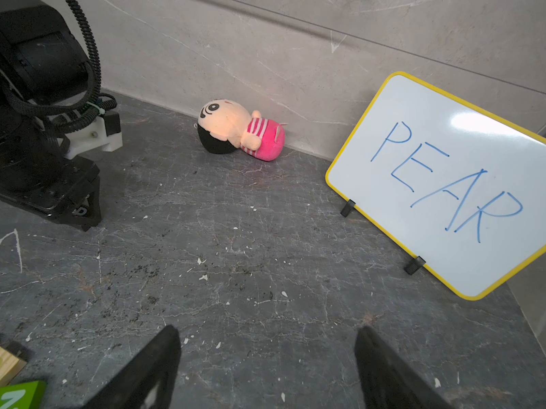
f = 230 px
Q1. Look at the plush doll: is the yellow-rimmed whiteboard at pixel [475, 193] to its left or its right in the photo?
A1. right

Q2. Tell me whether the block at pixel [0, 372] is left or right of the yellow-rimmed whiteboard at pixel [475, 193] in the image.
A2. left

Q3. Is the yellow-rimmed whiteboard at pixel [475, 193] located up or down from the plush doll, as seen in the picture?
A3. down

